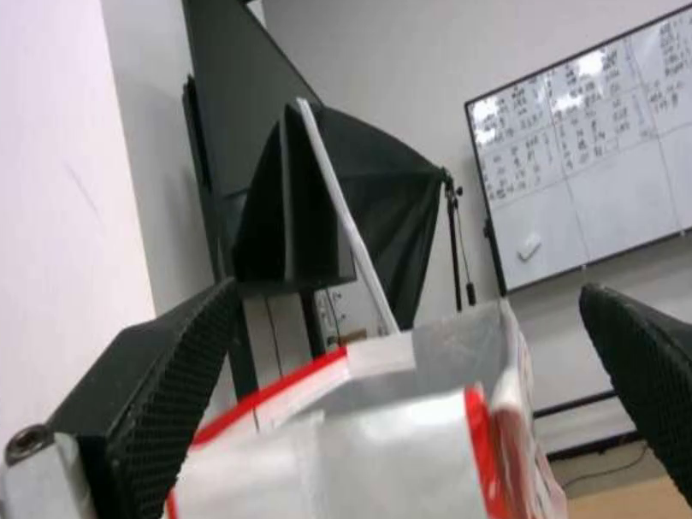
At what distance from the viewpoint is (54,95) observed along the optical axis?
948 millimetres

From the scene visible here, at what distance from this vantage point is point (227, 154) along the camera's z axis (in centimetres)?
86.1

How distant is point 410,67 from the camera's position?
2806mm

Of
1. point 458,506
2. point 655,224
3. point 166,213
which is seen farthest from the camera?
point 655,224

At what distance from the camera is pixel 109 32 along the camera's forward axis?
0.935m

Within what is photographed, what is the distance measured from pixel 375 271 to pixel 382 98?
5.994ft

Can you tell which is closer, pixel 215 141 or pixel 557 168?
pixel 215 141

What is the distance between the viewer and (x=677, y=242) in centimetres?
239.3

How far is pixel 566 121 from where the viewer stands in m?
2.241

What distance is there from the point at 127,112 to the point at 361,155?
0.655 m

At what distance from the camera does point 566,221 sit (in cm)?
224.0

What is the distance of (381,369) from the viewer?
1.528 feet

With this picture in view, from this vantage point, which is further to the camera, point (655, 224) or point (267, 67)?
point (655, 224)

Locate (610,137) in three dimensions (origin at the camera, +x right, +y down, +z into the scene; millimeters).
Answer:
(1439, -500, 2178)

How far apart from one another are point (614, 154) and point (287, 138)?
6.241ft

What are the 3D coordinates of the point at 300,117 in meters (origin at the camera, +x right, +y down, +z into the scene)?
(-0.137, -0.330, 1.316)

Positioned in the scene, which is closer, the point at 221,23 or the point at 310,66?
the point at 221,23

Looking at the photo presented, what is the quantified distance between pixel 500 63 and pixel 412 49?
0.581 meters

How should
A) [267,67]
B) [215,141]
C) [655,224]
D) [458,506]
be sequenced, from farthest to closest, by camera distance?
[655,224] > [267,67] > [215,141] > [458,506]

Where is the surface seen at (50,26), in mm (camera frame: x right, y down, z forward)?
(-639, -379, 953)

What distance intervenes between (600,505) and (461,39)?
2538 mm

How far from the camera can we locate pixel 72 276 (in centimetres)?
91.6

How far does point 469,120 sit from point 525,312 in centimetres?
99.7
